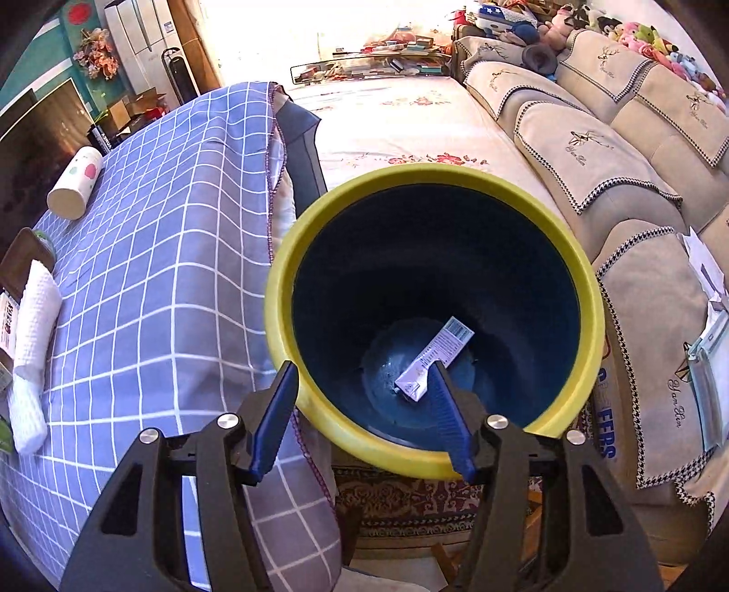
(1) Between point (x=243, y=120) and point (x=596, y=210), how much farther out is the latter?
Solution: 32.5 cm
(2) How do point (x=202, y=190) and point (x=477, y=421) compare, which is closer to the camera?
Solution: point (x=477, y=421)
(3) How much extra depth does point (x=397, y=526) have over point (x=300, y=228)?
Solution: 38.0 cm
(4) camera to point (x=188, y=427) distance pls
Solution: 9.4 cm
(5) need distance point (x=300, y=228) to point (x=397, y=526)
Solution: 79.0 cm
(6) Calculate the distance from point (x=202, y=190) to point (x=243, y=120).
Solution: 14.2 cm
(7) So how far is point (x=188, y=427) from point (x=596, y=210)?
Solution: 94.5 cm
